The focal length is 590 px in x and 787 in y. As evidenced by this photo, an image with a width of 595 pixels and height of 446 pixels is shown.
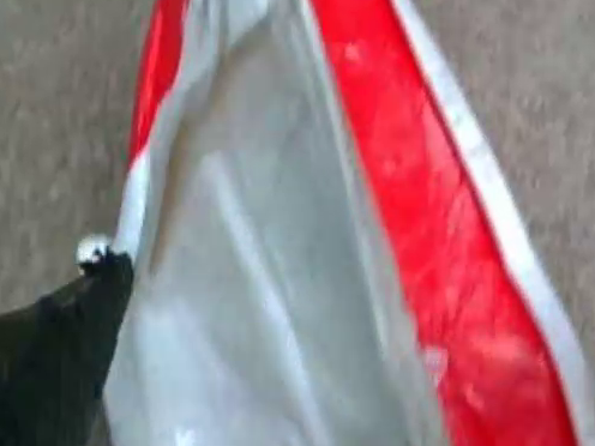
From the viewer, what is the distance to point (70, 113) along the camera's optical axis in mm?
137

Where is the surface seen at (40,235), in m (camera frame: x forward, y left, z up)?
(0.131, 0.056, -0.002)

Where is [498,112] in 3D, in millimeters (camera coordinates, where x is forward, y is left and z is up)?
(168, -58, 24)

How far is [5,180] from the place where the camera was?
129 mm

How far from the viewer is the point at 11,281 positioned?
0.124 meters

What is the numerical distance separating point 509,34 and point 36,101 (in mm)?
133

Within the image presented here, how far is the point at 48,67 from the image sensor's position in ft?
0.458

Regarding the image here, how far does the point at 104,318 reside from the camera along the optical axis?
0.360 ft

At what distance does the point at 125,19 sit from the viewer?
14.9cm

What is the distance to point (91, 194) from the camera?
134mm

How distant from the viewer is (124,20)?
0.149m

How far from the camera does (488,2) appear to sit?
0.181 m

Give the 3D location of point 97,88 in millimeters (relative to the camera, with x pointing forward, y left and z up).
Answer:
(141, 47, 24)
